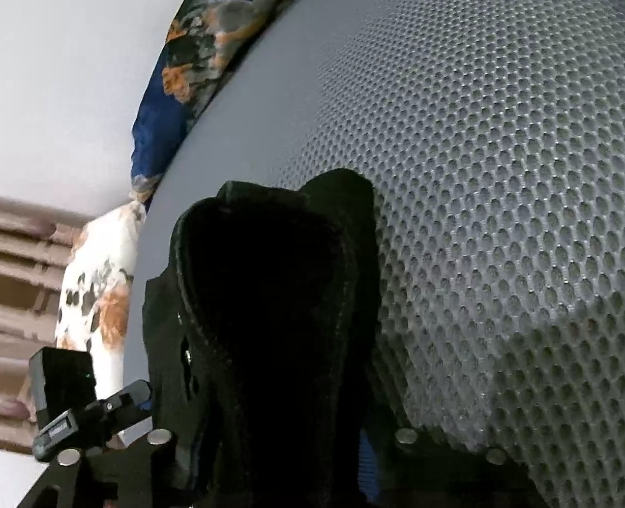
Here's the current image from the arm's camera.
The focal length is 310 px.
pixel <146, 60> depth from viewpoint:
456 millimetres
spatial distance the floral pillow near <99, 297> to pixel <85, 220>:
551 millimetres
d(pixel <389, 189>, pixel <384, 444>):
98 millimetres
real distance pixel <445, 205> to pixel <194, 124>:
529 millimetres
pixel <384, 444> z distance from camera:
69 millimetres
